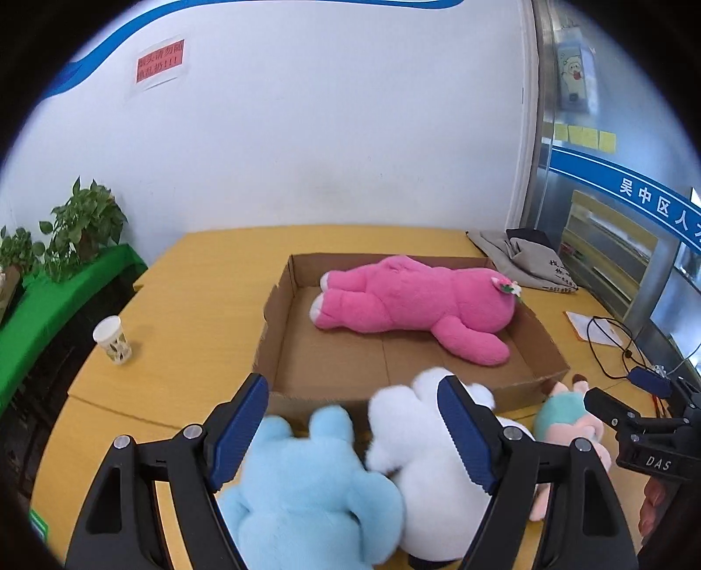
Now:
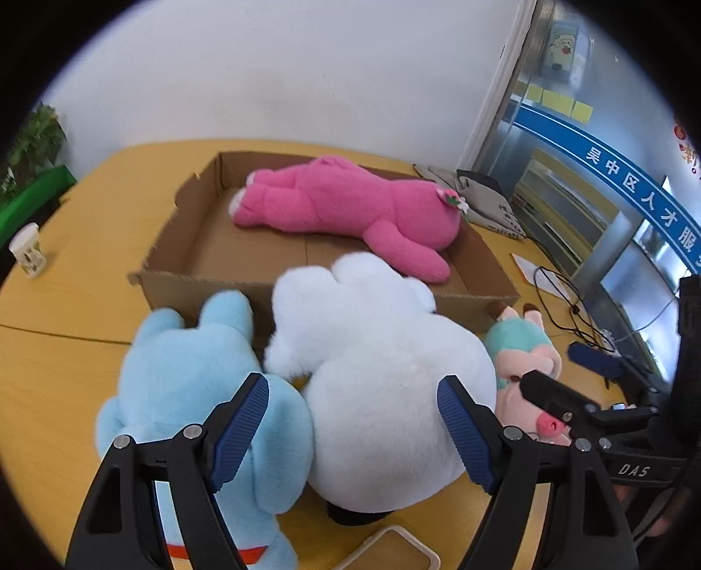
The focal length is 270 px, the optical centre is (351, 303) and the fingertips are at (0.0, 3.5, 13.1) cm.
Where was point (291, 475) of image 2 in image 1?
[387, 539]
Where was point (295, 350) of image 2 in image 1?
[390, 454]
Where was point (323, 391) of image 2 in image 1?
[411, 481]
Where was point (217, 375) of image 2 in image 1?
[336, 477]
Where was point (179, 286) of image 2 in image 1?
[287, 404]
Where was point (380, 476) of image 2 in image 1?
[451, 535]
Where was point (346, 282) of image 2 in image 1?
[425, 399]
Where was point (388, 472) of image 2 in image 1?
[459, 533]
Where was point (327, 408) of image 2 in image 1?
[414, 493]
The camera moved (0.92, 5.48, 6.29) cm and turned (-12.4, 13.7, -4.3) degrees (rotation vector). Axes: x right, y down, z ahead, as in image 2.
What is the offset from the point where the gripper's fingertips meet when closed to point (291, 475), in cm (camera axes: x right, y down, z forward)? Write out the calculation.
In image 1: (387, 539)
Lens distortion: too large to triangulate
Depth by eye ≈ 11.7 cm
Right of the camera ≈ -3.2 cm
Down from the camera ≈ 9.0 cm
From the fingertips = (right, down, depth) - fingertips = (-3.2, 9.0, 11.7) - (0.0, 3.5, 13.1) = (-3.2, 5.5, -1.4) cm
Between the fingers? no
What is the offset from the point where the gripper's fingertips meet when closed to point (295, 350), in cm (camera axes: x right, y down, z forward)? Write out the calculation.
In image 1: (390, 454)
Lens distortion: too large to triangulate
Depth by eye ≈ 16.7 cm
Right of the camera ≈ -3.6 cm
Down from the camera ≈ 3.0 cm
From the fingertips = (right, down, depth) - fingertips = (-3.6, 3.0, 16.7) - (0.0, 3.5, 13.1) = (-3.6, -0.5, 3.6) cm
Between the fingers? no
